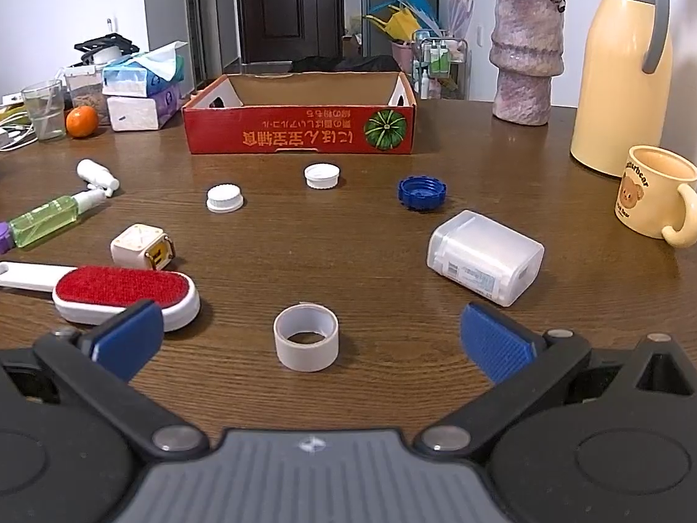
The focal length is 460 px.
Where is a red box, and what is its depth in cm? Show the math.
Location: (351, 111)
Edges: (183, 113), (414, 113)
Span in the image = 414 − 183 = 231 px
True span ≈ 32.9 cm
Depth = focal length × true span / span in the image = 460 × 32.9 / 231 = 65.5 cm
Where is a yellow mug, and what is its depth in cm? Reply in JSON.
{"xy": [659, 202], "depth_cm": 39.9}
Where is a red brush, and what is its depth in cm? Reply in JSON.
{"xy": [88, 294], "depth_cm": 33.6}
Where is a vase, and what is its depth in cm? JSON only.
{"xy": [529, 19], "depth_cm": 66.2}
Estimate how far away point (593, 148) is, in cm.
57.1
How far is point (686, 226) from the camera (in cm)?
35.8
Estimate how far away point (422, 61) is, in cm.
223.1
